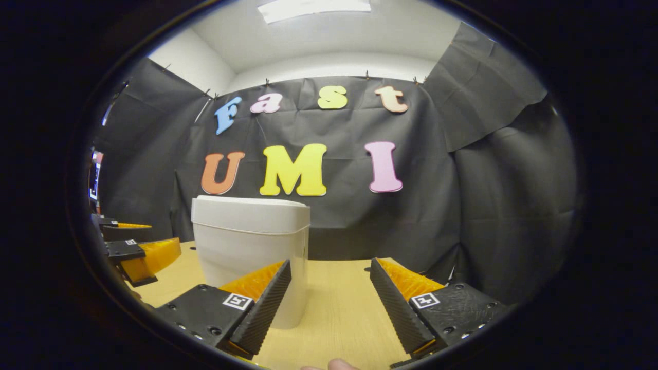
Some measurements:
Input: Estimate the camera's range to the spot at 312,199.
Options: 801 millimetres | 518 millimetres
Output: 801 millimetres
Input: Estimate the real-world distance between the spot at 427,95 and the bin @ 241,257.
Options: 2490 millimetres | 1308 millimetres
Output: 1308 millimetres
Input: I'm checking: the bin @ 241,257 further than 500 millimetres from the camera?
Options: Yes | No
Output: No
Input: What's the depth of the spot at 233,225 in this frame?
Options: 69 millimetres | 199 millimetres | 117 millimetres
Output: 199 millimetres
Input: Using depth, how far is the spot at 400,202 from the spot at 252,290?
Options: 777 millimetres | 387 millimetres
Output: 777 millimetres
